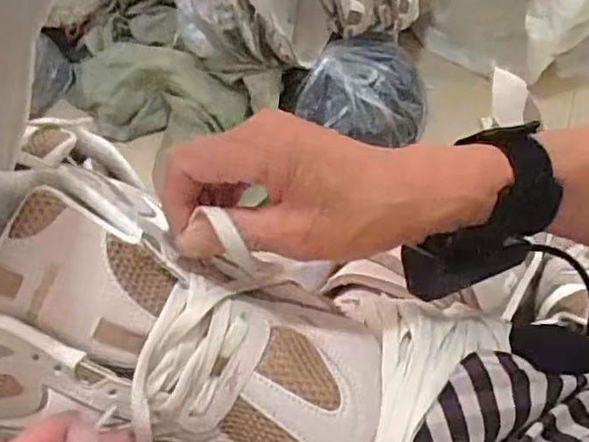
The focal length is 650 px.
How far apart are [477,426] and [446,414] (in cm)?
1.5

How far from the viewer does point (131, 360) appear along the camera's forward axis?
284 millimetres

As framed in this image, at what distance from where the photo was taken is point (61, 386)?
276mm

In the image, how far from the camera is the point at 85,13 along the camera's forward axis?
1286 mm

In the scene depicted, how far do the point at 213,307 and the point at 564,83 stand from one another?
1.065 metres

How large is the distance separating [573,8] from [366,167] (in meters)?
0.916

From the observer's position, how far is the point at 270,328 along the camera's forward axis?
305mm

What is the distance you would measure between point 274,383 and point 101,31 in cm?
117.4

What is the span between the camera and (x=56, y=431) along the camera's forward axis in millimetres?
257

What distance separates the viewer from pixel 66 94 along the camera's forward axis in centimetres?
128.4

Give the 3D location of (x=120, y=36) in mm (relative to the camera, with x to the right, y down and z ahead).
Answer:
(-354, -374, 1331)

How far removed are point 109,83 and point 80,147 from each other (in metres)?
0.748

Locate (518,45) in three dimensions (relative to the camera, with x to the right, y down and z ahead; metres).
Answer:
(0.415, -0.324, 1.222)

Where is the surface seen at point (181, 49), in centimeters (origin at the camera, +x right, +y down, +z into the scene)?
(-21.0, -31.6, 121.0)

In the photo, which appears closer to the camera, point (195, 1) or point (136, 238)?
point (136, 238)

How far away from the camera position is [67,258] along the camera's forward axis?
276mm

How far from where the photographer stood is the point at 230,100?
1.080 metres

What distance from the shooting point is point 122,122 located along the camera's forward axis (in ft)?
3.809

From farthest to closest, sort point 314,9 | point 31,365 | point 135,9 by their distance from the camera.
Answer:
point 135,9, point 314,9, point 31,365

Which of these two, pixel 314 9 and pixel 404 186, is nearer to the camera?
pixel 404 186

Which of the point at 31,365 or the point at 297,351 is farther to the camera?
the point at 297,351

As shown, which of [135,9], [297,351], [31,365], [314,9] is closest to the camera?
[31,365]

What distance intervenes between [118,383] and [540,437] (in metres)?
0.193
